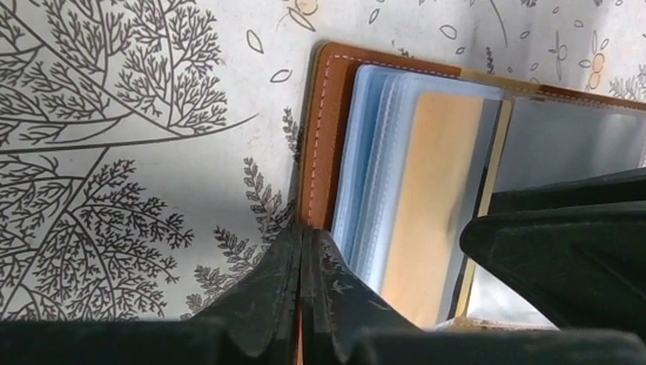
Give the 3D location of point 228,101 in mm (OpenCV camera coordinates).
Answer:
(-25, -21, 132)

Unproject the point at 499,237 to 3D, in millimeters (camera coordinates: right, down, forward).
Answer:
(57, 18, 164)

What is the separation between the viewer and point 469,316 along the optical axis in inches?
8.13

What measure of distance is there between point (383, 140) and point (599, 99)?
14.2cm

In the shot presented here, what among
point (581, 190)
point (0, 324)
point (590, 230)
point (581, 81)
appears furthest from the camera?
point (581, 81)

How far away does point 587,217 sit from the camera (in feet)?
0.496

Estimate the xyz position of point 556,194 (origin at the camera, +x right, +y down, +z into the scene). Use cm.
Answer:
(8.3, 0.4, 18.1)

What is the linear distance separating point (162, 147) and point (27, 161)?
30 mm

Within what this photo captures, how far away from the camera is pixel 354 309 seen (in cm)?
8.5

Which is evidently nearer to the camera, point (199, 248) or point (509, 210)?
point (199, 248)

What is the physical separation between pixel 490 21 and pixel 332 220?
3.73 inches

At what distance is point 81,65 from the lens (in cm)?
10.9

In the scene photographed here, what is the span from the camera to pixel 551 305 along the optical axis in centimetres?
16.3

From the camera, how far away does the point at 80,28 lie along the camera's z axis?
0.352 feet

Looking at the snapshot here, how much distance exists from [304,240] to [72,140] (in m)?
0.060

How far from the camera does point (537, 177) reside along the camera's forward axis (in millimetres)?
205

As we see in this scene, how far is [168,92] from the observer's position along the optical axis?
4.81 inches

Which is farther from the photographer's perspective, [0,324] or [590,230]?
[590,230]

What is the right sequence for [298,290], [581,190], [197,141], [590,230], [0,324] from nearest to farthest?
1. [0,324]
2. [298,290]
3. [197,141]
4. [590,230]
5. [581,190]

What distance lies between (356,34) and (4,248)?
0.353 ft

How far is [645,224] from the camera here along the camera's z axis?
0.142 metres
